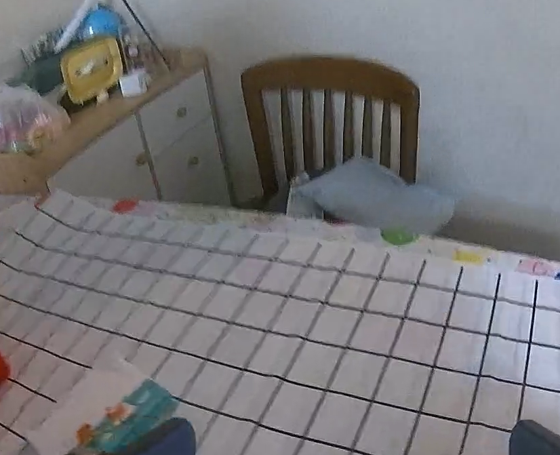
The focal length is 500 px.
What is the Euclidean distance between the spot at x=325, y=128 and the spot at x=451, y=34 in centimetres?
36.5
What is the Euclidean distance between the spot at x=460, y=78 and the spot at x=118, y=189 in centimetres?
77.1
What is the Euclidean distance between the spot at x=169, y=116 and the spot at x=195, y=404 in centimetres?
87.4
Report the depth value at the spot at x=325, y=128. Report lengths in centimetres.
117.9
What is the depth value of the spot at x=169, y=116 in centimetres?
114.4
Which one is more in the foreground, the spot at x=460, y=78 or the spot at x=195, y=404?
spot at x=195, y=404
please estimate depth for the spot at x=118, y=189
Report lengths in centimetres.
100.9
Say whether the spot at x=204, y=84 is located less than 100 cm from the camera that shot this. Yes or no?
No
